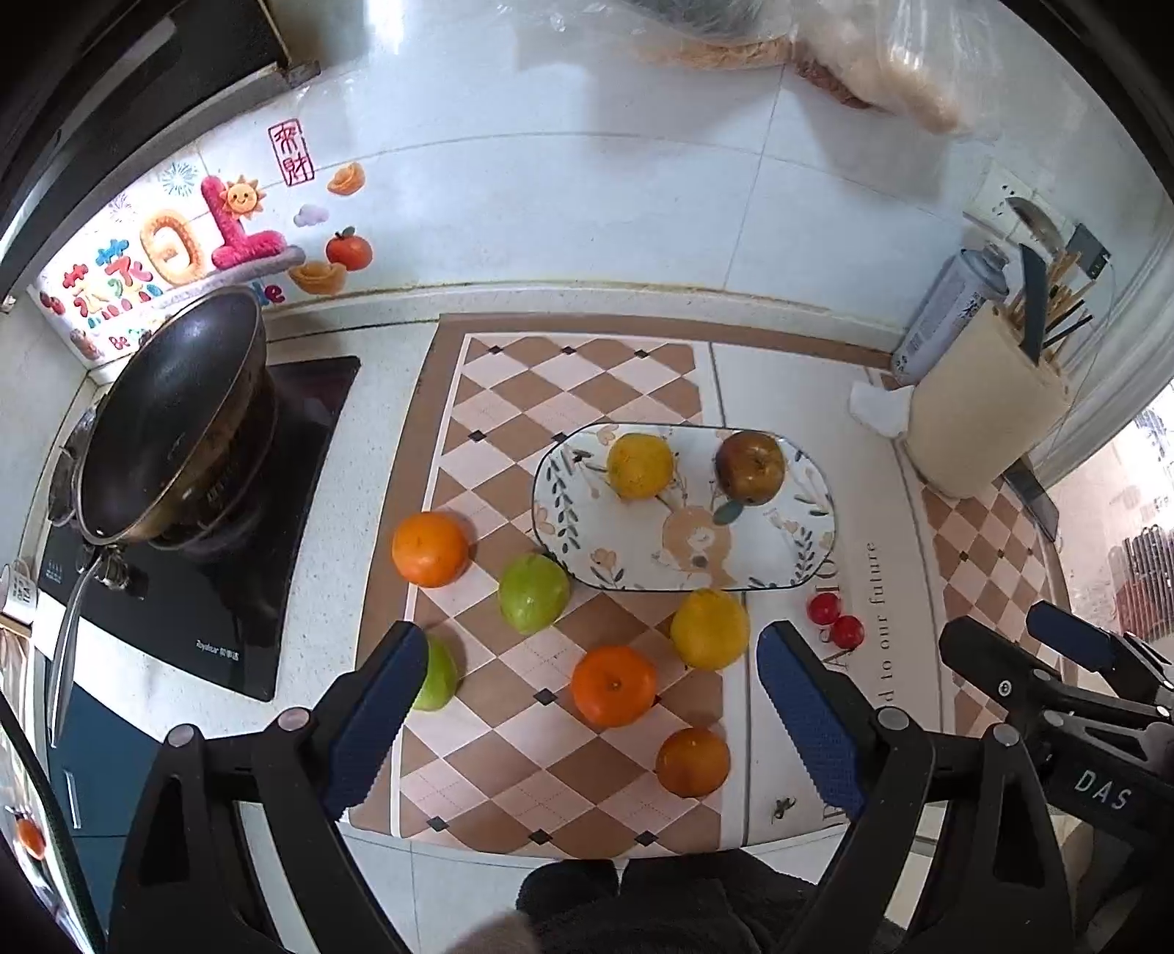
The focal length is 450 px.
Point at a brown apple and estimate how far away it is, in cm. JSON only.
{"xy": [750, 467], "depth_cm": 35.8}
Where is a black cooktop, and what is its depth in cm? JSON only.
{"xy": [221, 624], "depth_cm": 33.0}
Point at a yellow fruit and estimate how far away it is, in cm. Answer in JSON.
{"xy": [640, 464], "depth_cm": 36.2}
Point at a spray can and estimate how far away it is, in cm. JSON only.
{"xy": [947, 312], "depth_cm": 37.4}
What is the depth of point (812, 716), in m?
0.08
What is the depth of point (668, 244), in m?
0.43
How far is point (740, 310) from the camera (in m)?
0.50
